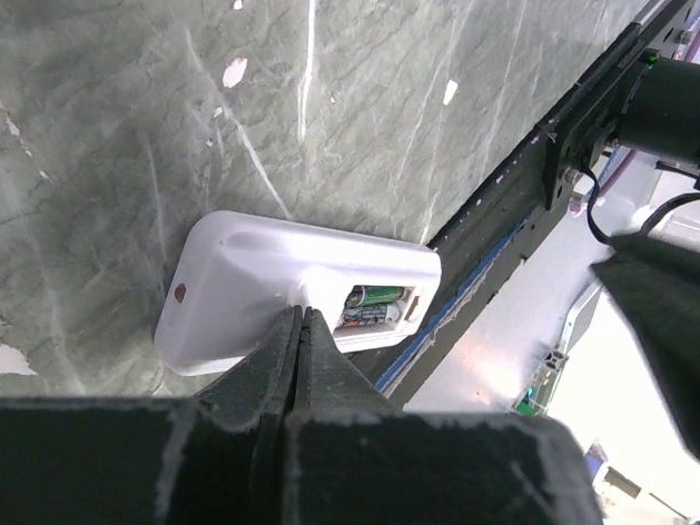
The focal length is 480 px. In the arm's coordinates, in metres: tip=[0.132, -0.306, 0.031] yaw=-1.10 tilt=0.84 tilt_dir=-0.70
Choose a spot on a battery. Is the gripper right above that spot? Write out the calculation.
Battery: pixel (365, 296)
Going straight down, the gripper lands at: (257, 286)
Error right in the image ≈ 0.033 m
Error up in the image ≈ -0.011 m
Image right, in the arm's axes = (cos(yaw), sin(yaw)) = (cos(-1.10), sin(-1.10)) = (0.454, -0.891)
Image up, in the arm's axes = (-sin(yaw), cos(yaw)) = (0.891, 0.454)
Move = error right · image right + error up · image up = 0.033 · (0.454, -0.891) + (-0.011) · (0.891, 0.454) = (0.005, -0.034) m
Goal = tip + move = (0.132, -0.306) + (0.005, -0.034) = (0.137, -0.340) m
Length of the move = √(0.005² + (-0.034)²) = 0.034 m
Lined up (within 0.02 m)? 0.034 ≥ 0.02, so no
